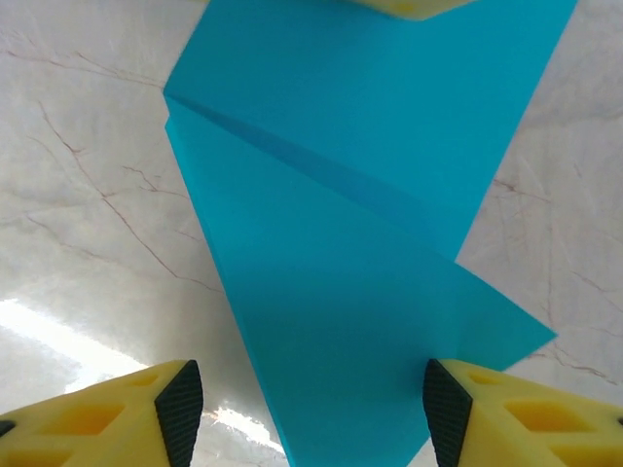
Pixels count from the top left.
Query: Along the approach axis only, how far from the fingertips to the teal paper seen at x=341, y=138?
a) 65 millimeters
b) 46 millimeters
c) 32 millimeters
Result: b
Query: What planar move lines the claw up with the teal paper seen at x=341, y=138, no forward motion?
a) 8 millimeters right; 48 millimeters down
b) 8 millimeters right; 48 millimeters up
Result: b
